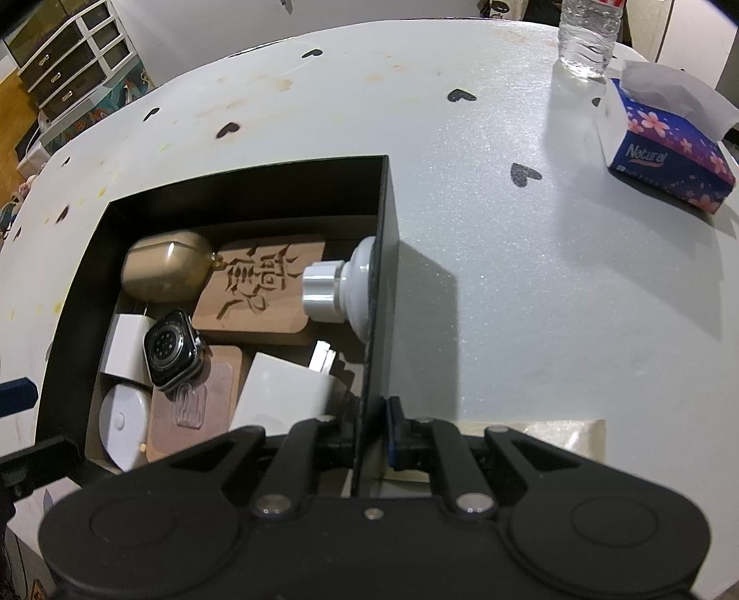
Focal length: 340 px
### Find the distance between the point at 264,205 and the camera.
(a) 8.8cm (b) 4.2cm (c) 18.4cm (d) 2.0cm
c

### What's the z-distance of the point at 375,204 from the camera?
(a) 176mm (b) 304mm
a

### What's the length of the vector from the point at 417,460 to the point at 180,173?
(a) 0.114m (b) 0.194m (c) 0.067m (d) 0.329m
d

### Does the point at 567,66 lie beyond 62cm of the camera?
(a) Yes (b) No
b

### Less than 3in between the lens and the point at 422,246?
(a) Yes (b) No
b

